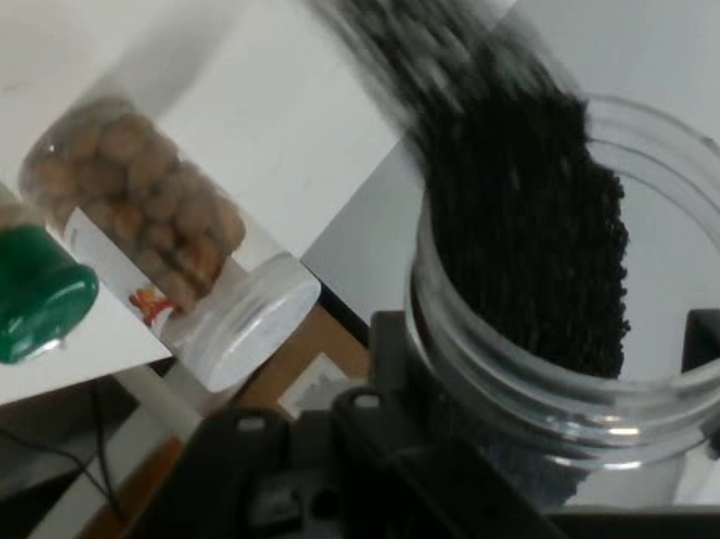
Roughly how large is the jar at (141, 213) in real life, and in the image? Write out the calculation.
True span ≈ 13.1 cm
Endpoints: (54, 126), (276, 348)
Span in pixels = sqrt((276 - 54)^2 + (348 - 126)^2) = 314 px
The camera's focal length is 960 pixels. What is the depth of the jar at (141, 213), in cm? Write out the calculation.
Depth = focal length * true span / span in pixels = 960 * 13.1 / 314 = 40.1 cm
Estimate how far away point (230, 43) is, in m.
0.464
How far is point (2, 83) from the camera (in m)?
0.356
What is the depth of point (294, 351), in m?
1.414
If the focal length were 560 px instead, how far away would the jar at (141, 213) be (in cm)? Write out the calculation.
Depth = focal length * true span / span in pixels = 560 * 13.1 / 314 = 23.4 cm
